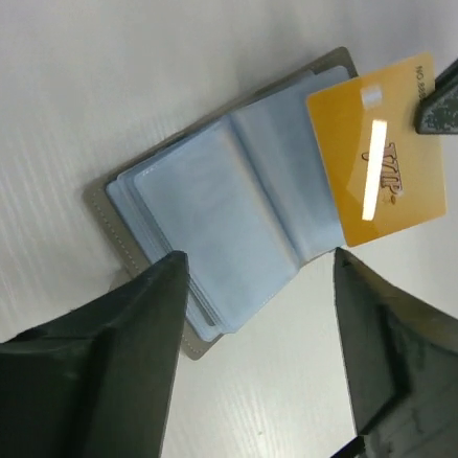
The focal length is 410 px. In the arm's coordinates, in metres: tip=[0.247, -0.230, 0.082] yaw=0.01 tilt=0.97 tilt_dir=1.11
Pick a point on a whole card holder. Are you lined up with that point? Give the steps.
Whole card holder: at (133, 256)
Spot straight below the gripper: (195, 243)
Error right in the image ≈ -0.028 m
Error up in the image ≈ -0.005 m
Image right, in the arm's axes = (cos(yaw), sin(yaw)) = (cos(0.01), sin(0.01)) = (1.000, 0.010)
Image up, in the arm's axes = (-sin(yaw), cos(yaw)) = (-0.010, 1.000)
Move = error right × image right + error up × image up = -0.028 × (1.000, 0.010) + (-0.005) × (-0.010, 1.000) = (-0.028, -0.005) m
Target = tip + move = (0.247, -0.230) + (-0.028, -0.005) = (0.219, -0.235) m
Distance to move = √((-0.028)² + (-0.005)²) = 0.028 m
Lined up (within 0.02 m)? 0.028 ≥ 0.02, so no
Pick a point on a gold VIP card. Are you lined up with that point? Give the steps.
Gold VIP card: at (384, 169)
Spot straight below the gripper: (195, 243)
Error right in the image ≈ 0.071 m
Error up in the image ≈ 0.034 m
Image right, in the arm's axes = (cos(yaw), sin(yaw)) = (cos(0.01), sin(0.01)) = (1.000, 0.010)
Image up, in the arm's axes = (-sin(yaw), cos(yaw)) = (-0.010, 1.000)
Move = error right × image right + error up × image up = 0.071 × (1.000, 0.010) + 0.034 × (-0.010, 1.000) = (0.071, 0.035) m
Target = tip + move = (0.247, -0.230) + (0.071, 0.035) = (0.318, -0.195) m
Distance to move = √(0.071² + 0.035²) = 0.079 m
Lined up (within 0.02 m)? 0.079 ≥ 0.02, so no
